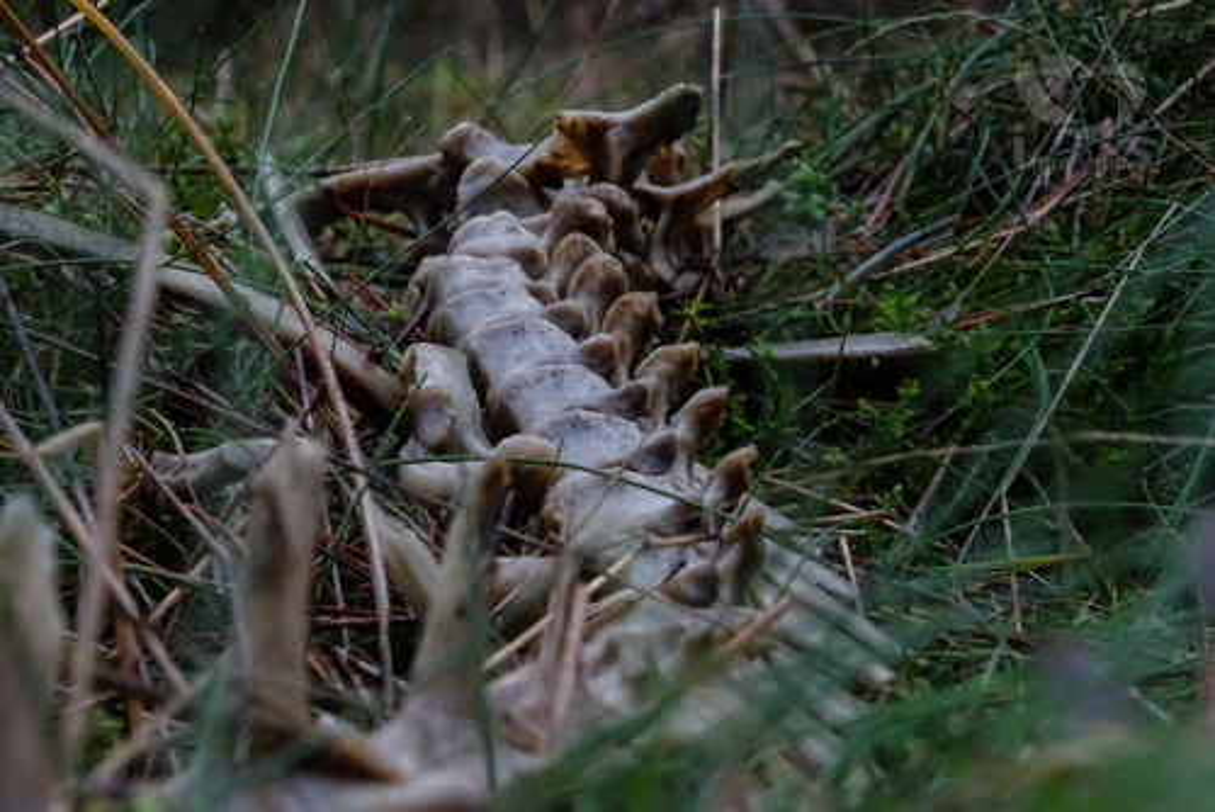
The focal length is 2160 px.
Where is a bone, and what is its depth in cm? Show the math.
Position in the image: (278, 589)
Endpoints: (266, 745), (290, 441)
Size in the image = √((290 − 266)² + (745 − 441)²) = 305 px
Physical size ≈ 6.5 cm
Distance = focal length × physical size / size in the image = 2160 × 6.5 / 305 = 46.0 cm
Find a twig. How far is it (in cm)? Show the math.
Position in the image: (885, 256)
Endpoints: (815, 297), (956, 215)
Size in the image = √((956 − 815)² + (297 − 215)²) = 163 px
Physical size ≈ 5.8 cm
Distance = focal length × physical size / size in the image = 2160 × 5.8 / 163 = 76.9 cm
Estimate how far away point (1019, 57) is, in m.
0.84
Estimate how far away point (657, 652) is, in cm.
49.5
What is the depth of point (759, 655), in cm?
51.2
